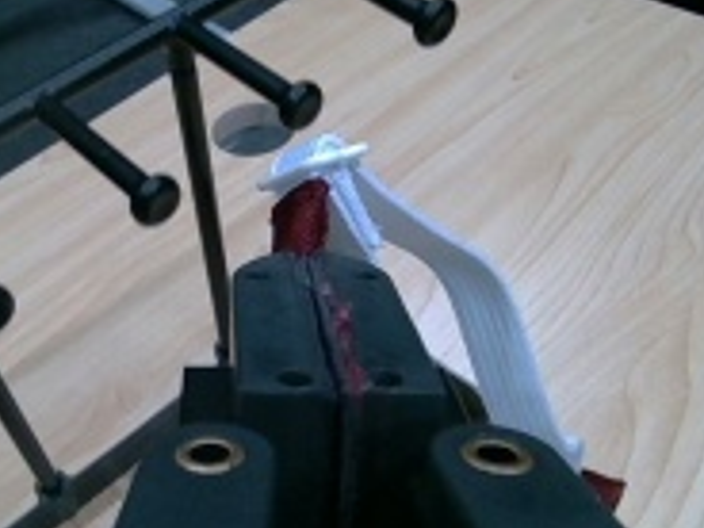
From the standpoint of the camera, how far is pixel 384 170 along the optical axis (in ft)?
1.506

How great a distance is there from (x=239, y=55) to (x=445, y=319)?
21.1 cm

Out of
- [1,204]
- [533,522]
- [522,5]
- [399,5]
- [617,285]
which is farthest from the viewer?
[522,5]

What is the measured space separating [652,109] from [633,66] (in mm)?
40

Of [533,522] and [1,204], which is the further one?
[1,204]

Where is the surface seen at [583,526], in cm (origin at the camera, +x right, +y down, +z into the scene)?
(1.7, 2.0, 6.6)

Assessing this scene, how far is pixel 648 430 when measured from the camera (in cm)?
35.1

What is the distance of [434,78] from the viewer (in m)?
0.513

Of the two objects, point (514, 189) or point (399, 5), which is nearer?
point (399, 5)

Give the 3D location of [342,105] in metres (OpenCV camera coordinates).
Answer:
(-0.007, -0.093, 0.497)

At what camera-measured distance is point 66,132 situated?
0.190 m

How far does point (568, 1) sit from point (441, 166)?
178mm

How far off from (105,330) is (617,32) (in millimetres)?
361

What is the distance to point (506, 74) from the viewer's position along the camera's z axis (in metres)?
0.513

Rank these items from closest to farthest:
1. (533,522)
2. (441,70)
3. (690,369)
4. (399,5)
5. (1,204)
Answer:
(533,522)
(399,5)
(690,369)
(1,204)
(441,70)

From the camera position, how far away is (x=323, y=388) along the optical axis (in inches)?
3.16

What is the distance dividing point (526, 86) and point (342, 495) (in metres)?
0.453

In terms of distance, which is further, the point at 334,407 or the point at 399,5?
the point at 399,5

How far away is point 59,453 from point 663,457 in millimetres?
245

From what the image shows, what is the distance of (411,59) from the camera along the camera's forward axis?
52.6 cm

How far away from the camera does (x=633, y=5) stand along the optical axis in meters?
0.558

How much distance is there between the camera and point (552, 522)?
0.066 metres

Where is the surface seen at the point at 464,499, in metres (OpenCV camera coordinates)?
(0.009, 0.019, 0.068)
